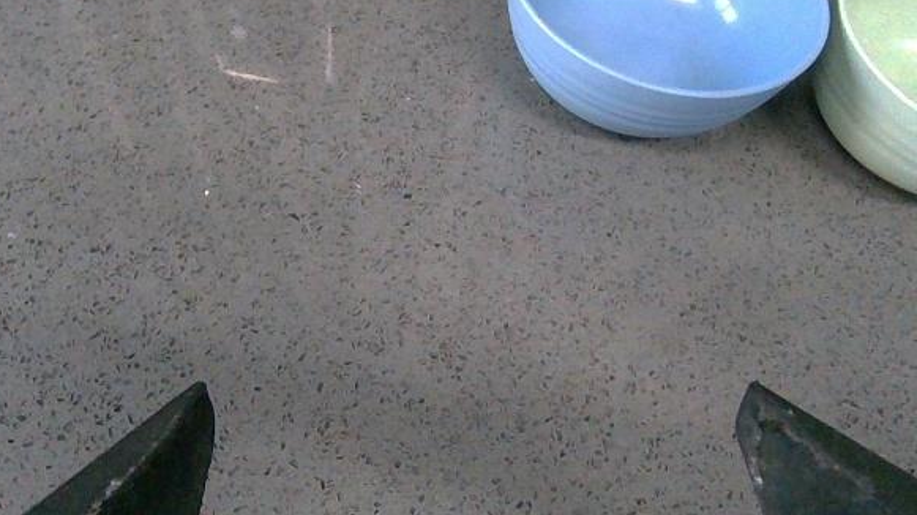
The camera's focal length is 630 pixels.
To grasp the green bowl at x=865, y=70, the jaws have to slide right.
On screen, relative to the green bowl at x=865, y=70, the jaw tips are lower.
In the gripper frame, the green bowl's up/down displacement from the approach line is 1.6 cm up.
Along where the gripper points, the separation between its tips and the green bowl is 17.6 cm.
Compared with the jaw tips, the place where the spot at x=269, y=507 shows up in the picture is lower.
